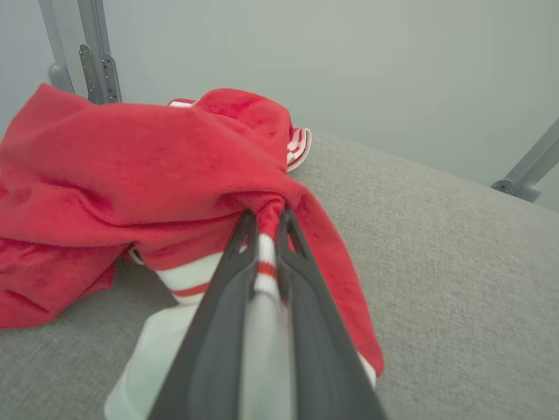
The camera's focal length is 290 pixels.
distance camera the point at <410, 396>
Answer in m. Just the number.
0.149

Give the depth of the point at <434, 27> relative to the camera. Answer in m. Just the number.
0.433

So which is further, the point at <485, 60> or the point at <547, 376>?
point at <485, 60>

